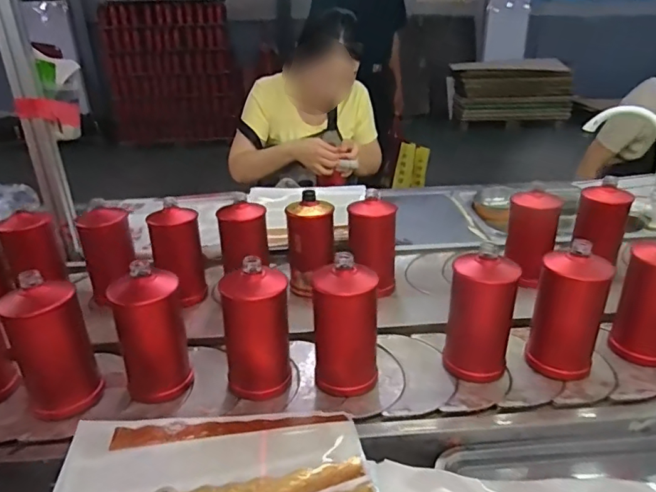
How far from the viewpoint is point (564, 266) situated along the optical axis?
2.181ft

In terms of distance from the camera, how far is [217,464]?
536 millimetres

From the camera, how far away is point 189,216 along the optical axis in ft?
2.88

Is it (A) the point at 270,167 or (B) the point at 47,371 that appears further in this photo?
(A) the point at 270,167

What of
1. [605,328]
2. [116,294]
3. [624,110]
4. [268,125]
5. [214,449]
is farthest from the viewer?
[268,125]

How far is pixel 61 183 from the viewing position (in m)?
1.06

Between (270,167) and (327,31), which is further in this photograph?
(270,167)

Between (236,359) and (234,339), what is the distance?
3.7 centimetres

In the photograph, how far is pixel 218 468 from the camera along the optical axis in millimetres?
532

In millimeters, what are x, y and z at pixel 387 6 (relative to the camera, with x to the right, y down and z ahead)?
(281, -1121, 2305)

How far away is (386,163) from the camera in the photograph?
2.61 meters

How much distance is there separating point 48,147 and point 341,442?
86.6 cm

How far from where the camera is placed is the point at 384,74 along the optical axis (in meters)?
2.38

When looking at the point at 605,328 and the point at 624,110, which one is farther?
the point at 624,110

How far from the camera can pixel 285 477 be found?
51.3cm

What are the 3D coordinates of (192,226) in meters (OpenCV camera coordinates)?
(-0.242, -0.034, 0.880)

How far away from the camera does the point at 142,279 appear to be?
0.64 metres

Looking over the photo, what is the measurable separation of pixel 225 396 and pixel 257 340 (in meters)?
0.10

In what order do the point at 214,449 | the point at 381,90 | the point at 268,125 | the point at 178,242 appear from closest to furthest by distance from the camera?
the point at 214,449
the point at 178,242
the point at 268,125
the point at 381,90

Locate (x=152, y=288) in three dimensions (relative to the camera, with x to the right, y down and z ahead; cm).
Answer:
(-22.7, 5.5, 63.4)

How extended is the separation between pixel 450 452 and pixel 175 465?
1.046ft

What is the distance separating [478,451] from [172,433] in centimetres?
36.7

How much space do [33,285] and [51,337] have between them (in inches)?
2.69
